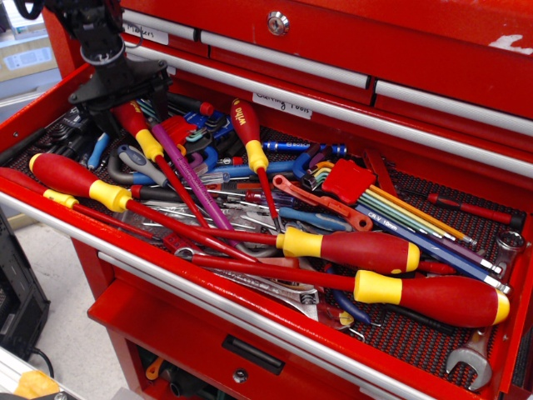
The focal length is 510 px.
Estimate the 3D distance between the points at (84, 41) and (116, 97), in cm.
8.4
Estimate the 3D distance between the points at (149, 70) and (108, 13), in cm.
9.3
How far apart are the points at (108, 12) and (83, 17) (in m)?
0.033
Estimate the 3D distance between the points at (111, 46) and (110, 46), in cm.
0.1
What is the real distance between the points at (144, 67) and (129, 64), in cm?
1.6
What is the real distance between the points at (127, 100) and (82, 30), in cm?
10.5
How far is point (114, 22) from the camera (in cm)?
43.3
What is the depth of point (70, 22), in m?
0.443
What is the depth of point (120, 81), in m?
0.494
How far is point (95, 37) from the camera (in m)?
0.441
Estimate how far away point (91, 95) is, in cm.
50.0
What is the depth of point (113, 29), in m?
0.452
